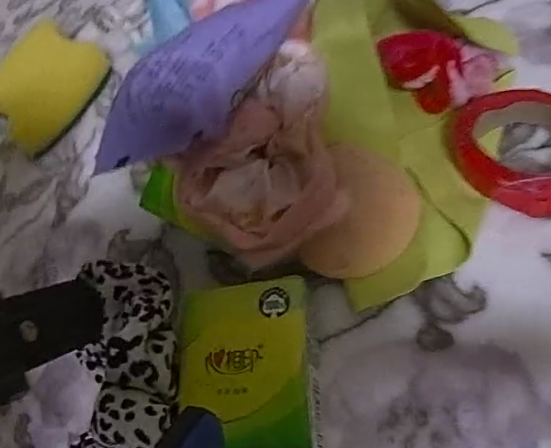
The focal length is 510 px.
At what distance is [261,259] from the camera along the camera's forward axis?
0.557 ft

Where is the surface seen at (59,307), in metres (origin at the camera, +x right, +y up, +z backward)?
(-0.062, -0.021, -0.133)

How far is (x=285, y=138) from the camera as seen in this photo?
16.9cm

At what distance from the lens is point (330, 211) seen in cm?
16.7

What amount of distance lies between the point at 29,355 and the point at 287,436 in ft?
0.26

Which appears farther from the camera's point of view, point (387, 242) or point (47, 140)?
point (47, 140)

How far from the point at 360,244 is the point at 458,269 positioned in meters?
0.04

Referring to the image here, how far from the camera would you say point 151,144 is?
0.15m

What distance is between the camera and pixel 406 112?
0.21 m

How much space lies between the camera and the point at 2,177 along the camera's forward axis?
0.32 metres

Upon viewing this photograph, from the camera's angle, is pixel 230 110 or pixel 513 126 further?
pixel 513 126

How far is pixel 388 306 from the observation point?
17.8 cm

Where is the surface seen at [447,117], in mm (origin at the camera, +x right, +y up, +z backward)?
(72, 47, -206)

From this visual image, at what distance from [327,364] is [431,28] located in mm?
138

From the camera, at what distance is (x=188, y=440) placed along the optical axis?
9.4 centimetres

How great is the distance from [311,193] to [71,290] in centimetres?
8.1

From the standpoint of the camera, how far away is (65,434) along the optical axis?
0.670ft

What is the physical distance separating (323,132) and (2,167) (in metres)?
0.25

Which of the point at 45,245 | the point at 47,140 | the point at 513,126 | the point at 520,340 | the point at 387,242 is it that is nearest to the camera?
the point at 520,340

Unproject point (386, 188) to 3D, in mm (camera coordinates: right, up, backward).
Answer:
(39, 13, -176)

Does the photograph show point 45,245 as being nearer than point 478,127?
No

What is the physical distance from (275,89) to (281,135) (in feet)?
0.07

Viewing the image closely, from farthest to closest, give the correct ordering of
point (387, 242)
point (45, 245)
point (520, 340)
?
point (45, 245), point (387, 242), point (520, 340)
